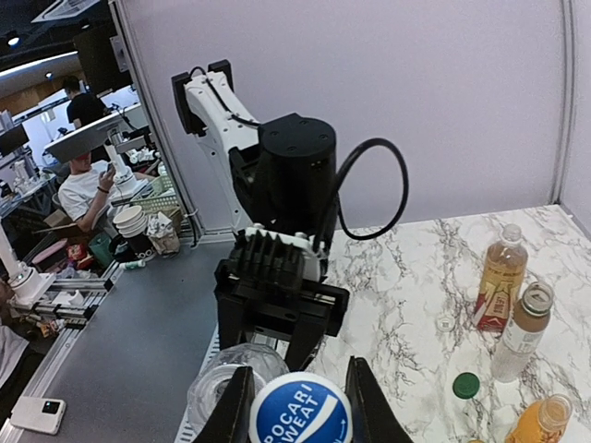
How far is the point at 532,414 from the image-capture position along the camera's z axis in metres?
0.23

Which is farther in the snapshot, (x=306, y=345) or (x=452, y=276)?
(x=452, y=276)

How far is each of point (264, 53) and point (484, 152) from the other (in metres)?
0.56

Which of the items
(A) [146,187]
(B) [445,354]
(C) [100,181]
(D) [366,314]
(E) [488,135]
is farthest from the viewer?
(C) [100,181]

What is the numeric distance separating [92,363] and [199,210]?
0.49 metres

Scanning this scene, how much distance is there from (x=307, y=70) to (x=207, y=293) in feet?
1.73

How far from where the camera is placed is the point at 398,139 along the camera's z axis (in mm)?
678

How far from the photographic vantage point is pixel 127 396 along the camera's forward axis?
468mm

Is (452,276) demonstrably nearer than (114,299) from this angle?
Yes

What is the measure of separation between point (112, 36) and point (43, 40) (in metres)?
4.92

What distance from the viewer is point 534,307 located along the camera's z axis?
27.6cm

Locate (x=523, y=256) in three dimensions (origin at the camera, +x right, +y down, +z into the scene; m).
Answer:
(0.325, 0.051, 0.355)

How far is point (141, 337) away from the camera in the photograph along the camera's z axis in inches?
23.39

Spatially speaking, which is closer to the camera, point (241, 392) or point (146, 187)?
point (241, 392)

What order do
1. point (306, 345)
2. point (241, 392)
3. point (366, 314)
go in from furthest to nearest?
point (366, 314) → point (306, 345) → point (241, 392)

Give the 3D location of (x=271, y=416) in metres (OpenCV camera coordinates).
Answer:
(-0.004, 0.052, 0.073)

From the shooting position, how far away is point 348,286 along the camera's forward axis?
1.977 ft

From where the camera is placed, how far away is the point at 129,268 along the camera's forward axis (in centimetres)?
82.0

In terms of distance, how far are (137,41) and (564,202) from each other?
116.8 centimetres

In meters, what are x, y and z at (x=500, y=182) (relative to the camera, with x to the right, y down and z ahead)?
(0.544, -0.095, 0.688)

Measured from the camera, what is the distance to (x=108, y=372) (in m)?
0.52

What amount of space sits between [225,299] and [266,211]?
102 mm

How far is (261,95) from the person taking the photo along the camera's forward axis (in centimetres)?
66.6
